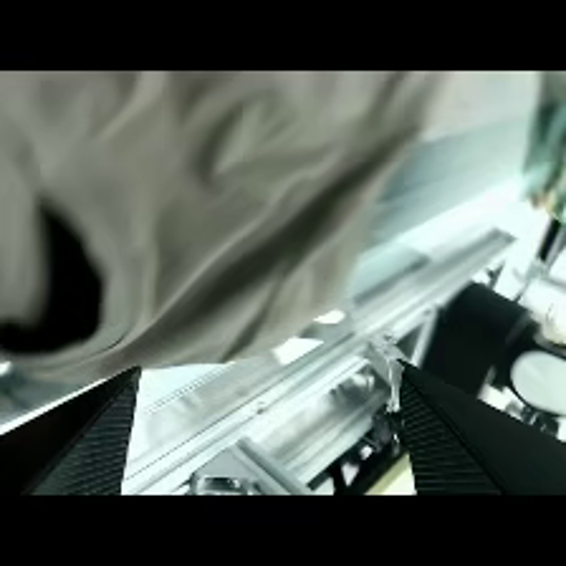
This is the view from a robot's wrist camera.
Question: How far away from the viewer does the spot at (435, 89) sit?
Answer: I'd say 17.4in.

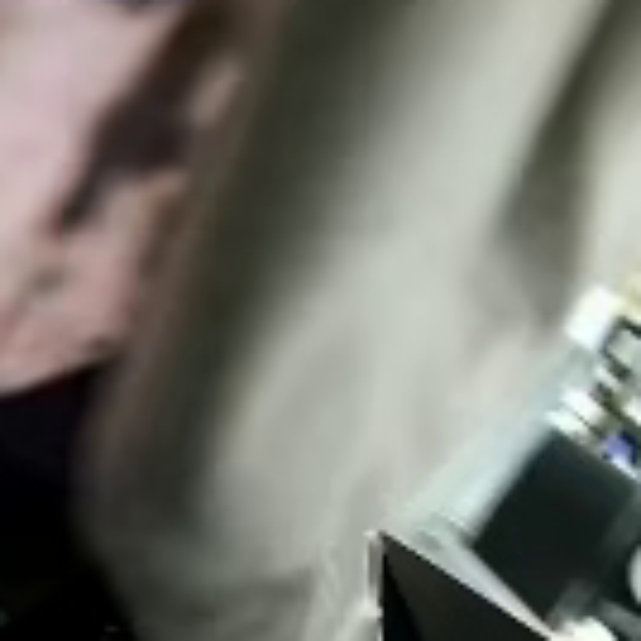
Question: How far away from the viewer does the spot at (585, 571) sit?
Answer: I'd say 24.9in.

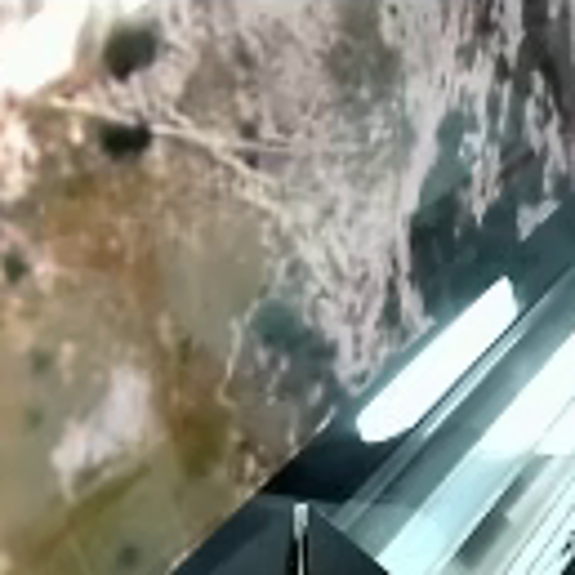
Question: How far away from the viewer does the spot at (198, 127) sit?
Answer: I'd say 16.6in.

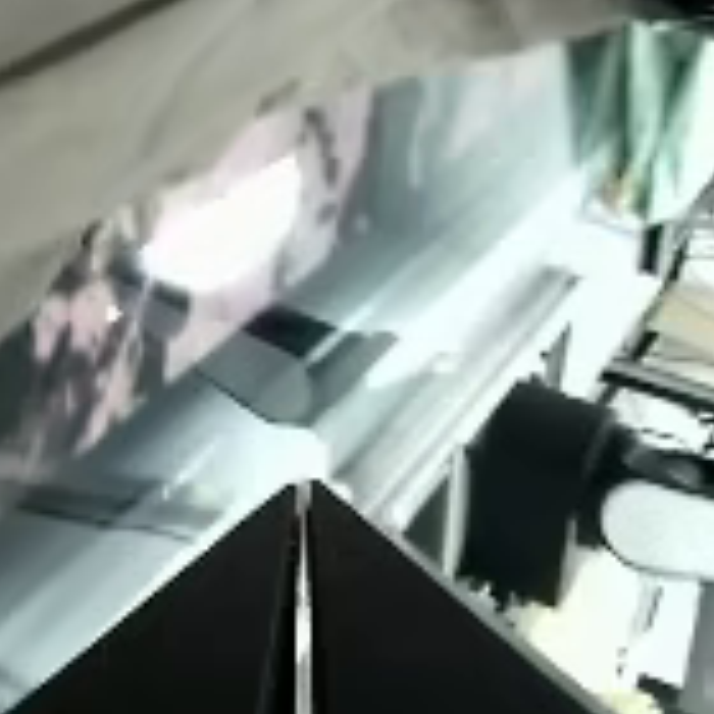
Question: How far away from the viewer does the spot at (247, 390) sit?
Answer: I'd say 20.9in.

